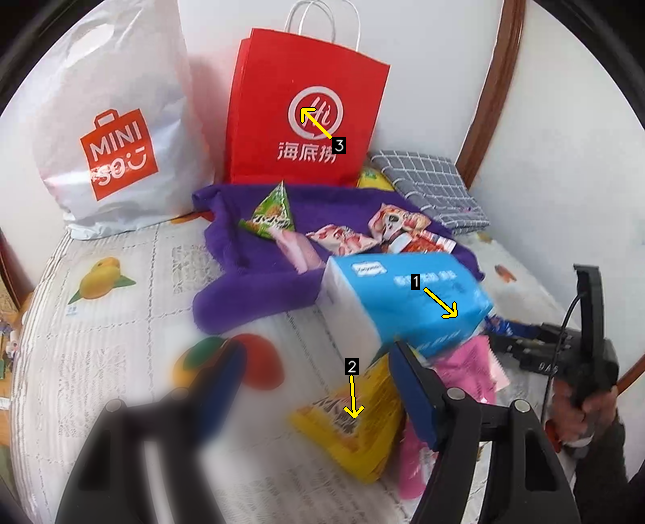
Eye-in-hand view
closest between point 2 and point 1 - point 2
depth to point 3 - 28.6 cm
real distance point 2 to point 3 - 35.6 cm
